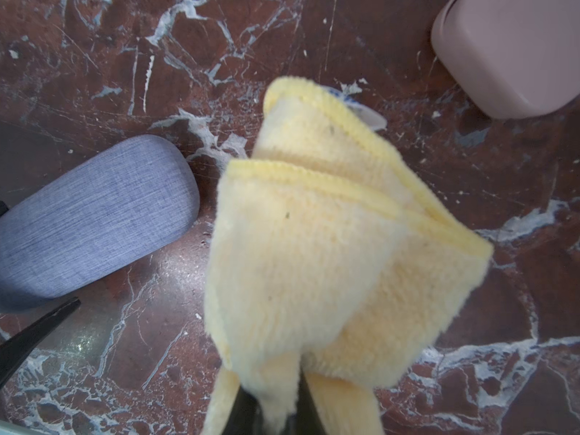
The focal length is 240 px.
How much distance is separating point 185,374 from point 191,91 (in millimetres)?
195

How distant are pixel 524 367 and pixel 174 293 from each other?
25.1cm

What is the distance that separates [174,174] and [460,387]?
9.33 inches

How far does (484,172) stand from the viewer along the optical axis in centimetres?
15.8

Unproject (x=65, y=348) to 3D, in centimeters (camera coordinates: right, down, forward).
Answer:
(-18.5, 10.0, 18.7)

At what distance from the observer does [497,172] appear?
158mm

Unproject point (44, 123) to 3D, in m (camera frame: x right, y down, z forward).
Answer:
(-0.169, -0.060, 0.156)

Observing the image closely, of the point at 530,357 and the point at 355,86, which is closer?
the point at 355,86

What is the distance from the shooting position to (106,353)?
0.613 feet

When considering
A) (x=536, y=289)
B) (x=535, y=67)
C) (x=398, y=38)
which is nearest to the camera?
(x=535, y=67)

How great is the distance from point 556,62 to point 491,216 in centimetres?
7.8

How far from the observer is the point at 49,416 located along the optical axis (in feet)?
0.66

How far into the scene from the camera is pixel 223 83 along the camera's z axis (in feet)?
0.49

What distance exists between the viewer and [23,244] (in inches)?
5.12

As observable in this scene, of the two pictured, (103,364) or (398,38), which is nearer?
(398,38)

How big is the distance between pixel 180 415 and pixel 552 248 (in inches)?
11.39

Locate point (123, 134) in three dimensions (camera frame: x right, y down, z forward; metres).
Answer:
(-0.113, -0.052, 0.156)

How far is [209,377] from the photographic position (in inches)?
7.40

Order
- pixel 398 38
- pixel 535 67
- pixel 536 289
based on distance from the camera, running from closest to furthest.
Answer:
1. pixel 535 67
2. pixel 398 38
3. pixel 536 289

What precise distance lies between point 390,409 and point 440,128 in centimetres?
18.8

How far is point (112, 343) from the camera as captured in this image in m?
0.18

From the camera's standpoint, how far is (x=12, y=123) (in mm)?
156
